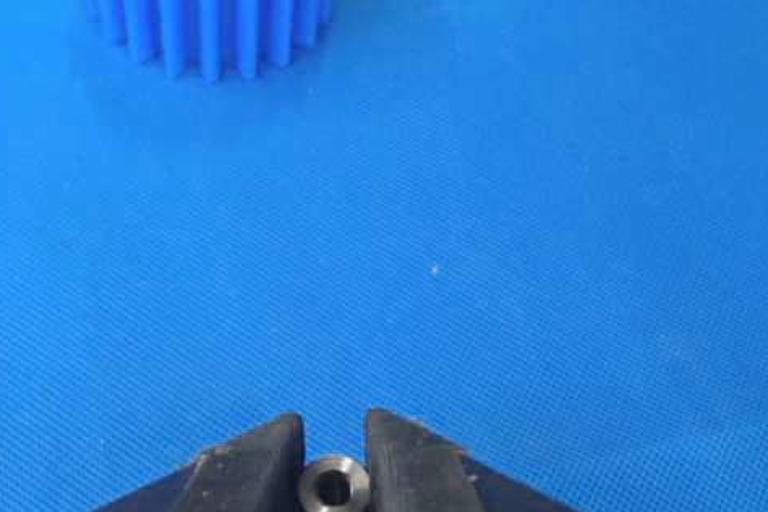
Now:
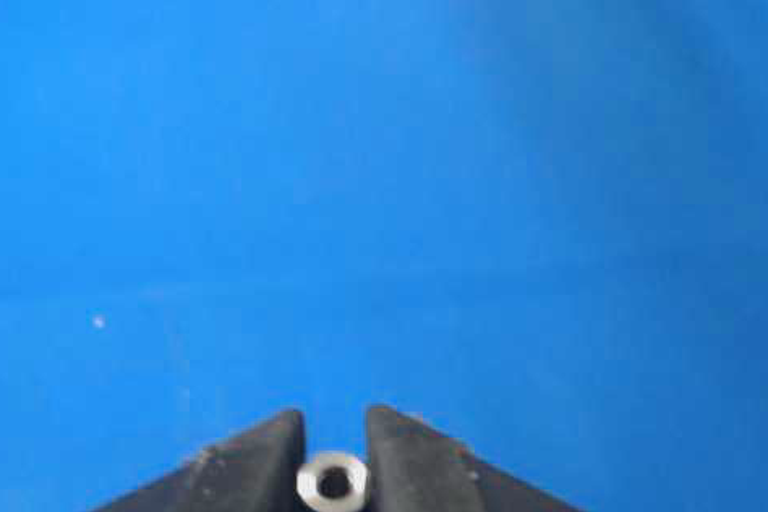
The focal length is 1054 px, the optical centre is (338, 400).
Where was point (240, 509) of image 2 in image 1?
on the gripper
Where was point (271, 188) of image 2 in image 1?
out of view
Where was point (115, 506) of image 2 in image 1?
on the gripper
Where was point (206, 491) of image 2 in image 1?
on the gripper
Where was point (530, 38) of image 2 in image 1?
out of view
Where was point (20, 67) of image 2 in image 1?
out of view
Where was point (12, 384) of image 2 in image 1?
out of view
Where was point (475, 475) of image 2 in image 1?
on the gripper
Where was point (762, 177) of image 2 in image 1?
out of view
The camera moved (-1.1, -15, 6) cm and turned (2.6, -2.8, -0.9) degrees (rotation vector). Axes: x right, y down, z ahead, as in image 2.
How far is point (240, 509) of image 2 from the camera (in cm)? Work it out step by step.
In image 1: it moves with the camera, so can't triangulate
Depth by eye ≈ 11.1 cm
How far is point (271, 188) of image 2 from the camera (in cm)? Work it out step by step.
In image 1: out of view, so can't triangulate
Depth by eye ≈ 29.1 cm
